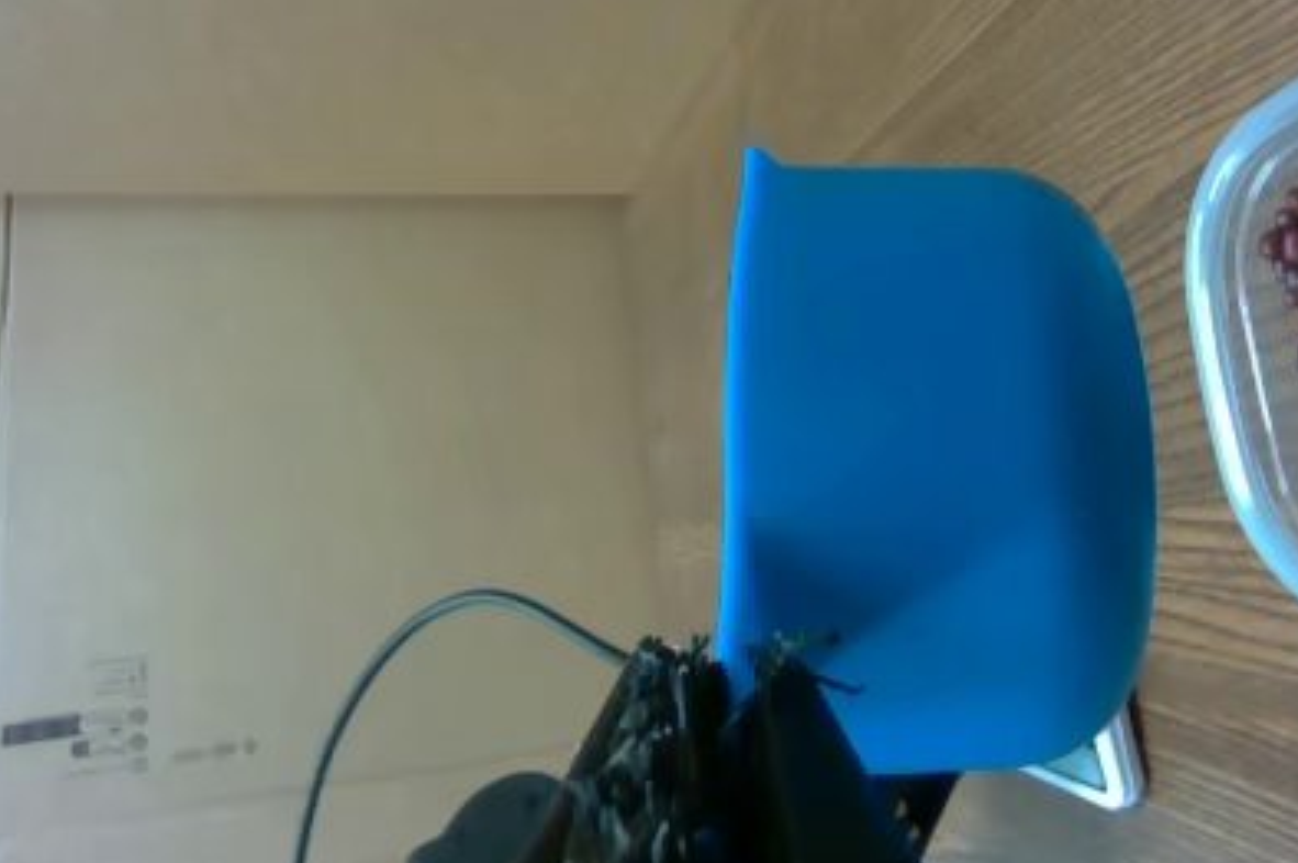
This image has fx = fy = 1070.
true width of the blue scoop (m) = 0.044
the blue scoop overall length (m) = 0.064
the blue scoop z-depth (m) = 0.101
